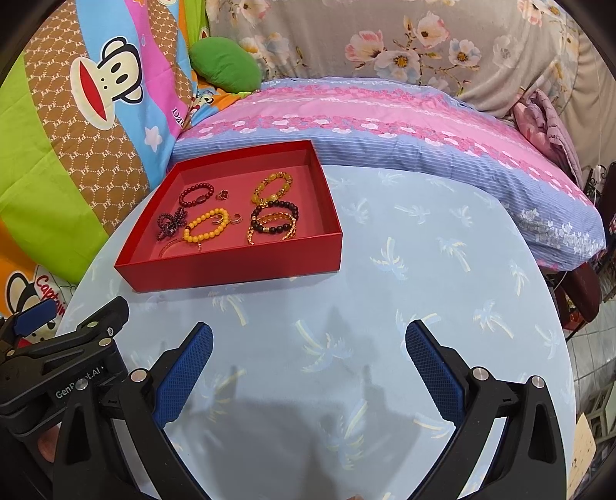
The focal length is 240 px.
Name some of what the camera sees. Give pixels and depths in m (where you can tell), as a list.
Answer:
- shallow red box (238, 269): 0.217 m
- amber bracelet (271, 187)
- yellow bead bracelet (205, 226)
- pale blue round table (424, 269): 0.232 m
- dark red bead bracelet (196, 193)

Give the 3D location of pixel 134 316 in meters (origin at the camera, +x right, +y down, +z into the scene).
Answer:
(-0.193, 0.064, 0.208)

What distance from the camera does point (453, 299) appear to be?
20.5 centimetres

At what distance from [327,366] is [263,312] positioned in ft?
0.25

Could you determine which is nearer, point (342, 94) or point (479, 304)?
point (479, 304)

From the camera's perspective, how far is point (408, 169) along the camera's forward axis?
1.321 feet

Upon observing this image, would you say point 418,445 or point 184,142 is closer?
point 418,445

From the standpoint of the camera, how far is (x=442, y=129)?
47.8 cm

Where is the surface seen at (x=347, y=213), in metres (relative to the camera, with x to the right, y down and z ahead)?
(0.049, -0.058, 0.298)

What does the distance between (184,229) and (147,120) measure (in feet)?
1.02

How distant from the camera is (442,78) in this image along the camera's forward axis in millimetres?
749

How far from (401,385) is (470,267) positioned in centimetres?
16.0

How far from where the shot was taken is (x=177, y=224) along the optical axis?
29.8 centimetres

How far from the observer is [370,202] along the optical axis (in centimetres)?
31.2

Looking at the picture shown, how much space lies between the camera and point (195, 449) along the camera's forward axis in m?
0.13

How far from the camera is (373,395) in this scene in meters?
0.16

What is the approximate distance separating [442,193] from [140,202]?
1.787 feet

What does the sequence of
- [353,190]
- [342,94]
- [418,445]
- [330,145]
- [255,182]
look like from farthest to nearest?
[342,94] → [330,145] → [255,182] → [353,190] → [418,445]
